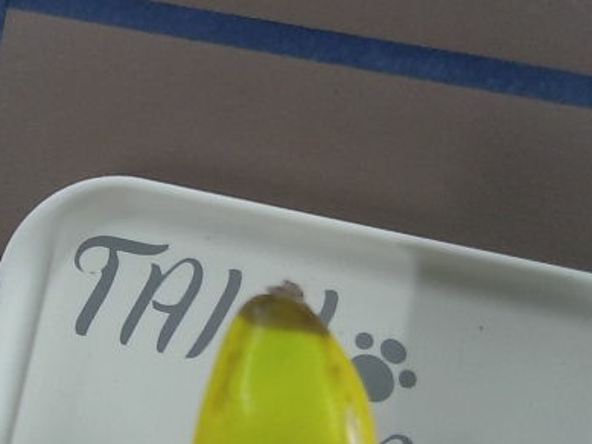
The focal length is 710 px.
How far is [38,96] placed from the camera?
0.211 m

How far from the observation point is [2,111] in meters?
0.211

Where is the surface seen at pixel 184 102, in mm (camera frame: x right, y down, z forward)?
(-33, -36, 211)

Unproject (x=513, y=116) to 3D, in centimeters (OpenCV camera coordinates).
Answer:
(6.2, -3.1, 21.2)

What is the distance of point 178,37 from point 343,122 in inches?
2.21

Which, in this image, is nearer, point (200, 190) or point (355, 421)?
point (355, 421)

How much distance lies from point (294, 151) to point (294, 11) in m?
0.042

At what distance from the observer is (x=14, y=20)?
0.698 feet

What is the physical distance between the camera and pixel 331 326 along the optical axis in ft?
0.673

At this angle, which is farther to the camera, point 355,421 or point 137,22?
point 137,22

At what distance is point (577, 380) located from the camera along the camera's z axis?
0.205m

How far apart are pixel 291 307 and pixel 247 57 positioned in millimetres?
92

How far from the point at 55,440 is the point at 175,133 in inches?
3.84

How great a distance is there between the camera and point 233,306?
205 millimetres

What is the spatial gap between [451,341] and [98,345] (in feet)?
0.333

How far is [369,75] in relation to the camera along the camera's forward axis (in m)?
0.213

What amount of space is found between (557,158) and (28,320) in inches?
6.32

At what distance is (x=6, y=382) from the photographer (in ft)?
0.654

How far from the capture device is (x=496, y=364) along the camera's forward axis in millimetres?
205

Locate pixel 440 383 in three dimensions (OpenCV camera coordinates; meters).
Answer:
(0.040, 0.046, 0.205)
